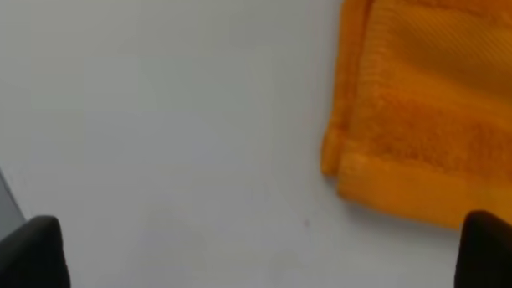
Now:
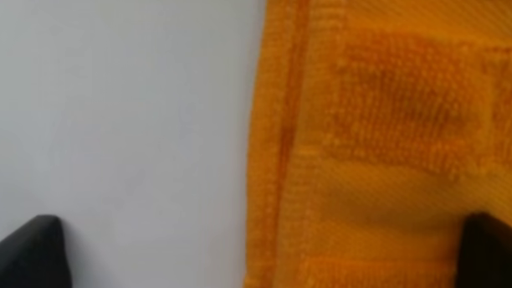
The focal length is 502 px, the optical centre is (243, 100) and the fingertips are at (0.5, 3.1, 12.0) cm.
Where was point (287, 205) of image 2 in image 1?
[367, 42]
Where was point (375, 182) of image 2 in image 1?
[434, 24]
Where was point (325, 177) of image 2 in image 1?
[398, 18]
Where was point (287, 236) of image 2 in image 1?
[365, 68]
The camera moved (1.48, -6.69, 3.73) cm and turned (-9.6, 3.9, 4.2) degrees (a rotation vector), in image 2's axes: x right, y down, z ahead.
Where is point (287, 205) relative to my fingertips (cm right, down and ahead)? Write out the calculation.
In image 1: (367, 42)
Lens distortion: small
With the camera's turn undone = (367, 42) rotated by (9.6, -3.9, -4.2) degrees = (327, -52)
Parallax in y = -52 − 205 = -257 px
Pixels from centre = -52 − 100 = -152 px
Depth = (focal length × move down − pixels from centre × move ahead) / parallax = (502 × (-6.69) − (-152) × 3.73) / (-257) = (-3358.38 − (-566.96)) / (-257) = -2791.42 / (-257) = 10.9 cm
Right of the camera = (x − centre x) × depth / focal length = (287 − 243) × 10.9 / 502 = 1.0 cm
Down from the camera = (y − centre y) × depth / focal length = (205 − 100) × 10.9 / 502 = 2.3 cm
From the fingertips = (right, down, depth) − fingertips = (1.0, 2.3, 10.9) − (0.5, 3.1, 12.0) = (0.5, -0.8, -1.1) cm
Would the fingertips close on that exact spot? maybe
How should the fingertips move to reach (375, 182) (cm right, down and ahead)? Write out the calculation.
In image 1: (434, 24)
Lens distortion: small
With the camera's turn undone = (434, 24) rotated by (9.6, -3.9, -4.2) degrees = (394, -75)
Parallax in y = -75 − 182 = -257 px
Pixels from centre = -75 − 100 = -175 px
Depth = (focal length × move down − pixels from centre × move ahead) / parallax = (502 × (-6.69) − (-175) × 3.73) / (-257) = (-3358.38 − (-652.75)) / (-257) = -2705.63 / (-257) = 10.5 cm
Right of the camera = (x − centre x) × depth / focal length = (375 − 243) × 10.5 / 502 = 2.8 cm
Down from the camera = (y − centre y) × depth / focal length = (182 − 100) × 10.5 / 502 = 1.7 cm
From the fingertips = (right, down, depth) − fingertips = (2.8, 1.7, 10.5) − (0.5, 3.1, 12.0) = (2.3, -1.4, -1.5) cm
Would the fingertips close on that exact spot? no
